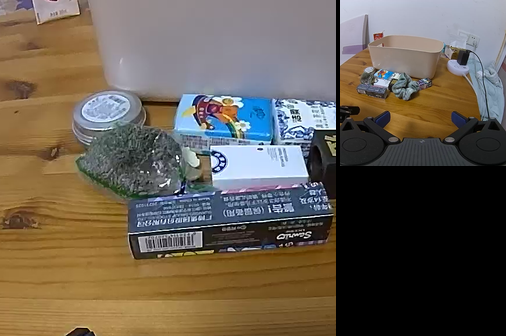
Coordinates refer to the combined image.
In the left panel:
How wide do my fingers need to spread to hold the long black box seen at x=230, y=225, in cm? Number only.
3.2

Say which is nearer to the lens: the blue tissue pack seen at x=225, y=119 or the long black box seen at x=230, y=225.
long black box

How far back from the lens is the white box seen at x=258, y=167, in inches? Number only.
10.3

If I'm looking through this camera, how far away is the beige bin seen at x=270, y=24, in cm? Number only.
25.1

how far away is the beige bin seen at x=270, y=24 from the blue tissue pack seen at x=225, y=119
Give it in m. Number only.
0.069

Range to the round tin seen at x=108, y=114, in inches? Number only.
11.1

